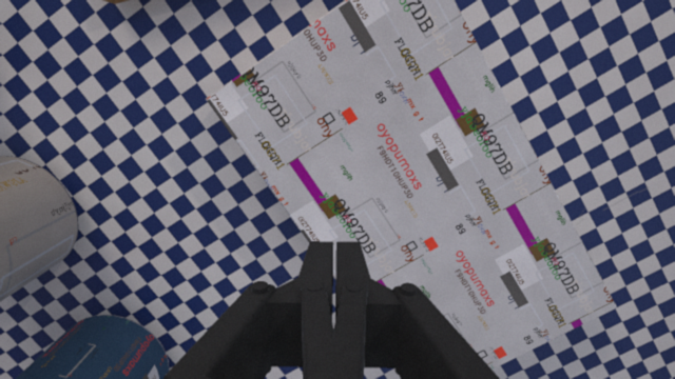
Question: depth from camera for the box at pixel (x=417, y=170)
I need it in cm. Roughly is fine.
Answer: ~21cm

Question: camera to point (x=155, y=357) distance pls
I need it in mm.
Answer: ~263mm

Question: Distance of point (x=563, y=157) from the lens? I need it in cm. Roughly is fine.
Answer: ~24cm

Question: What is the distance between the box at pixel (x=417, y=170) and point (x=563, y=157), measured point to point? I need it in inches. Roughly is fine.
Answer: ~4in

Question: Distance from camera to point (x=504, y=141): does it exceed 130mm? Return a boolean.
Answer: true

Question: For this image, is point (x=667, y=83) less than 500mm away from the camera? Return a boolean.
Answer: true

